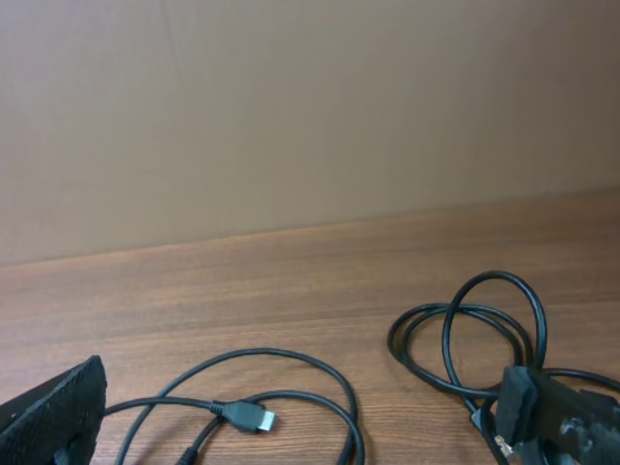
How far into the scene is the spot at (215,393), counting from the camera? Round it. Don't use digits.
fourteen inches
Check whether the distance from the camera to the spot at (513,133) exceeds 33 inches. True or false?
false
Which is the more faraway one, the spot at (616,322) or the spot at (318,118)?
the spot at (318,118)
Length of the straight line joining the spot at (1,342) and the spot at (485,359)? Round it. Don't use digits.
twenty-one inches
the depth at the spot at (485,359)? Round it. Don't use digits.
thirteen inches
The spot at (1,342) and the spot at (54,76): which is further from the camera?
the spot at (54,76)
